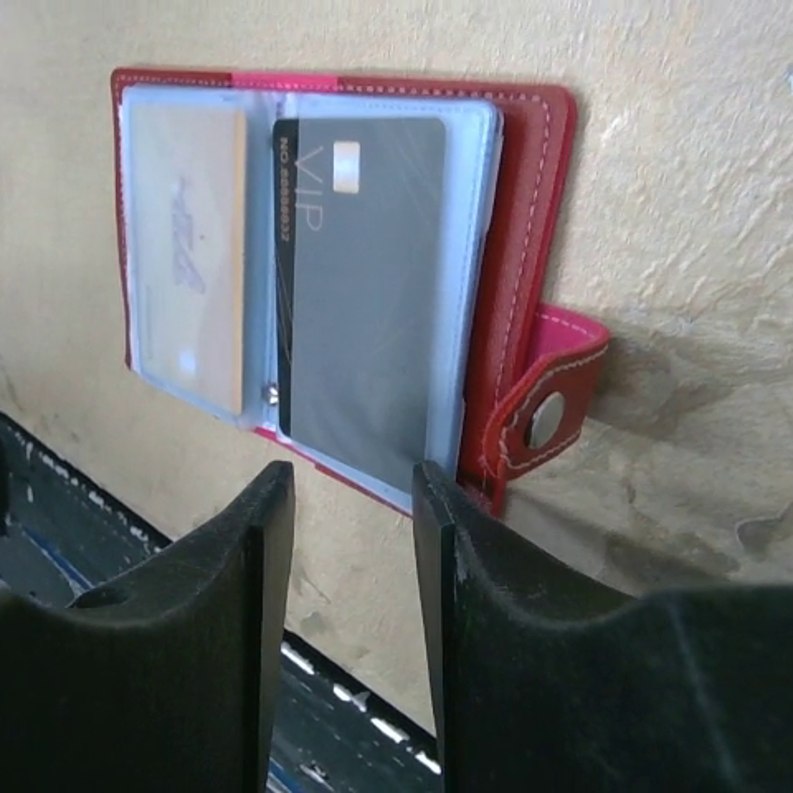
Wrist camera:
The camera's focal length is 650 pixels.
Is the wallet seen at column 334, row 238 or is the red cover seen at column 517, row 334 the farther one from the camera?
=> The wallet.
